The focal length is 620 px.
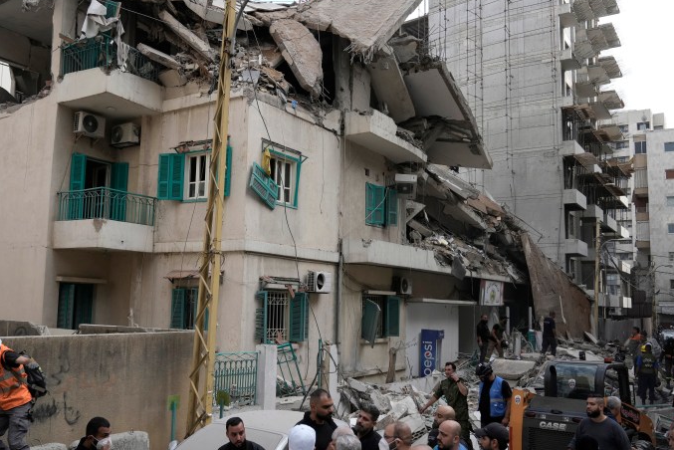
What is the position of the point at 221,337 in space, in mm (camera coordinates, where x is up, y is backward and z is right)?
(-2409, -13166, -2467)

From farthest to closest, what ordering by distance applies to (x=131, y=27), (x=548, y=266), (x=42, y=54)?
(x=548, y=266), (x=42, y=54), (x=131, y=27)

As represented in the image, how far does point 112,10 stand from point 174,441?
34.0ft

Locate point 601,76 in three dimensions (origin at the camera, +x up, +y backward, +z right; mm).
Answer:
(9294, -40024, 16488)

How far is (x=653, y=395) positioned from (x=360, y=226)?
29.7 feet

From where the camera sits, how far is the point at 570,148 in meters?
32.7

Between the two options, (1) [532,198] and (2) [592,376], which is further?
(1) [532,198]

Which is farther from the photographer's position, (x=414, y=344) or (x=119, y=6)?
(x=414, y=344)

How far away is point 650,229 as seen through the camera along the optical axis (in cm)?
5110

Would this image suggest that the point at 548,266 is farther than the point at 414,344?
Yes

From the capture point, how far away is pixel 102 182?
16.2m

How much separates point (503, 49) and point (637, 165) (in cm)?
2476

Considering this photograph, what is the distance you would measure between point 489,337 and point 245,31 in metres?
12.6

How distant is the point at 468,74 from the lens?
35.1 meters

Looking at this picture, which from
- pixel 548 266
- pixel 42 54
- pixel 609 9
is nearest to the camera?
pixel 42 54

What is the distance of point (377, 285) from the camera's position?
17.6 metres

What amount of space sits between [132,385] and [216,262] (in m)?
2.14

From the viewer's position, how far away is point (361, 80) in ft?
55.9

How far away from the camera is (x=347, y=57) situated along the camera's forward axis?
1655 cm

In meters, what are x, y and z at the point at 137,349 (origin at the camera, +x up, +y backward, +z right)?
(-1.83, -8.98, -2.92)

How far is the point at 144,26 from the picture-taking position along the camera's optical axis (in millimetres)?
15845

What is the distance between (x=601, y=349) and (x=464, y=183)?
30.8 feet

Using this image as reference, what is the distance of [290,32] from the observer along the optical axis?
15.1 m
